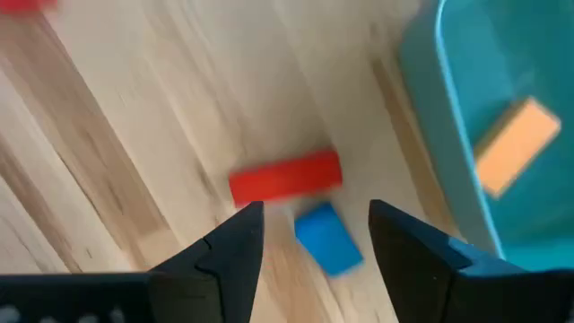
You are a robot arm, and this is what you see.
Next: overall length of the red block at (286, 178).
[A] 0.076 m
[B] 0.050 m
A
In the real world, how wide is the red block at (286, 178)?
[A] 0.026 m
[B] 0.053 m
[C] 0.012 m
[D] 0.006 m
A
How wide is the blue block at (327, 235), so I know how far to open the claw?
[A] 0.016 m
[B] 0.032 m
B
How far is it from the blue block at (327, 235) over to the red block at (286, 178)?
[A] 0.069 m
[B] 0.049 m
B
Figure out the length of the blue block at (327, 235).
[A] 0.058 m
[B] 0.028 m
A
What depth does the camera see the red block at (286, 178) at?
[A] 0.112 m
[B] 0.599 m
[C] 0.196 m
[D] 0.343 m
C
